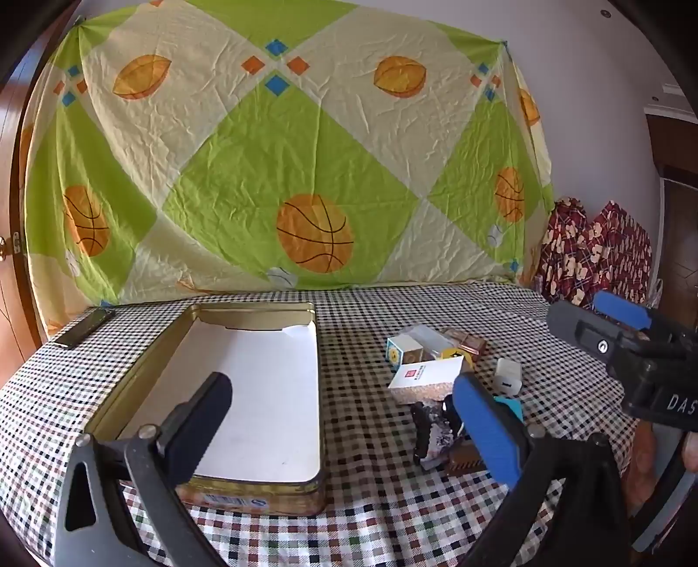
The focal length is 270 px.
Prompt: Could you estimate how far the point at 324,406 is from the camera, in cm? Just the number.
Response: 25.7

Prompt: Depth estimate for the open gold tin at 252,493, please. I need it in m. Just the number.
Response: 0.122

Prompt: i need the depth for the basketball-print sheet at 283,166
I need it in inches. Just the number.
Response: 17.5

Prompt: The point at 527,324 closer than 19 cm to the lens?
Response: no

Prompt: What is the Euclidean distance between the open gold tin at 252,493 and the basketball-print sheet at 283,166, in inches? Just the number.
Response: 19.2

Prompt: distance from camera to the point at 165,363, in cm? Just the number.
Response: 27.6

